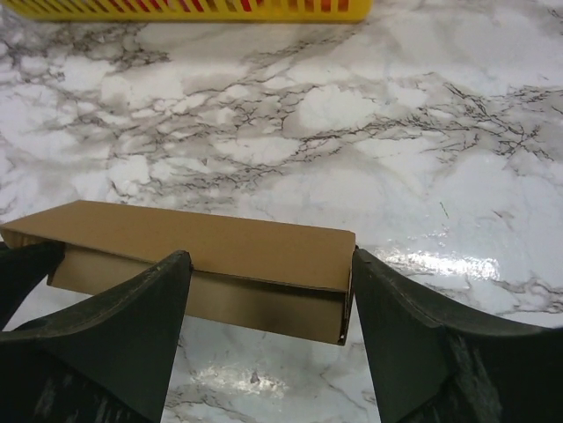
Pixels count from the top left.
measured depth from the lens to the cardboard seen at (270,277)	15.1 cm
